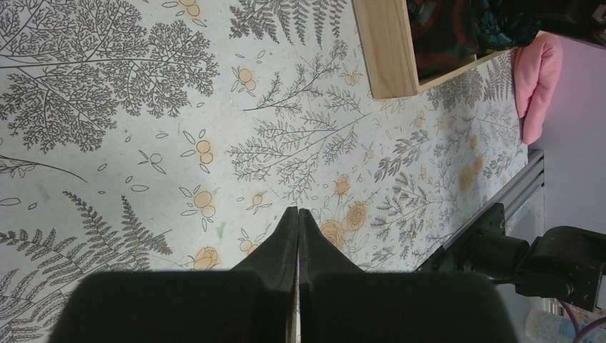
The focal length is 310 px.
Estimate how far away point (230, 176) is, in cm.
22.5
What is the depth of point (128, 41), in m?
0.179
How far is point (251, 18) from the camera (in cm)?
22.3
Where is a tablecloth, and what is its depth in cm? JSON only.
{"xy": [299, 182], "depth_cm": 26.2}
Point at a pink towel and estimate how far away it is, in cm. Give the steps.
Position in the image: (539, 78)
Edges: (515, 85), (554, 91)
Size in the image = √((554 - 515)² + (91 - 85)²) = 39 px
Real size ≈ 5.9 cm
Distance = focal length · real size / size in the image = 310 · 5.9 / 39 = 46.9 cm
